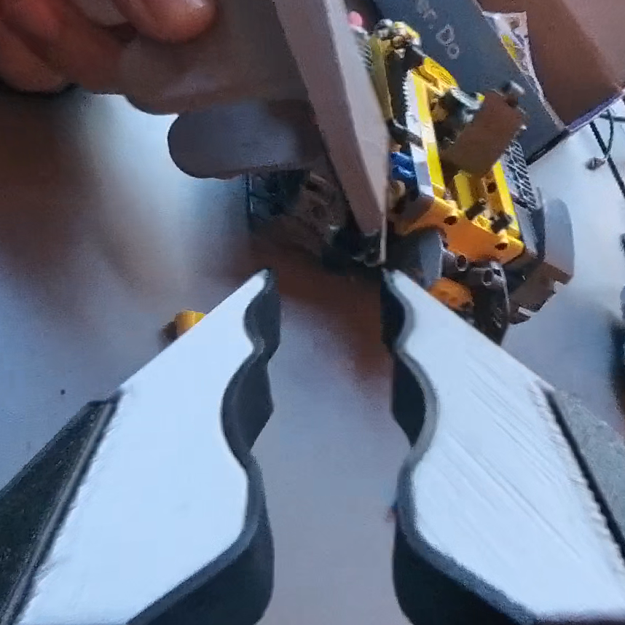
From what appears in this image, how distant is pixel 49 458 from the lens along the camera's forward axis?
84mm

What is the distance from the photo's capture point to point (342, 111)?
0.14 metres

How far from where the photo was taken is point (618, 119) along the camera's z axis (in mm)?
688

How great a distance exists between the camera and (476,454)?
8.3 cm

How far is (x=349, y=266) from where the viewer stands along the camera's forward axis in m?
0.25

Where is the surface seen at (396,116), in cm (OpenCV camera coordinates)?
(3.7, -8.3, 25.3)

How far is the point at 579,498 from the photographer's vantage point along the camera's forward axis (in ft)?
0.25

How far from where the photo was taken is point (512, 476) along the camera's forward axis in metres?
0.08

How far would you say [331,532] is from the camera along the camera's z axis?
0.20 m

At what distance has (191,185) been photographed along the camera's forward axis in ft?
0.79
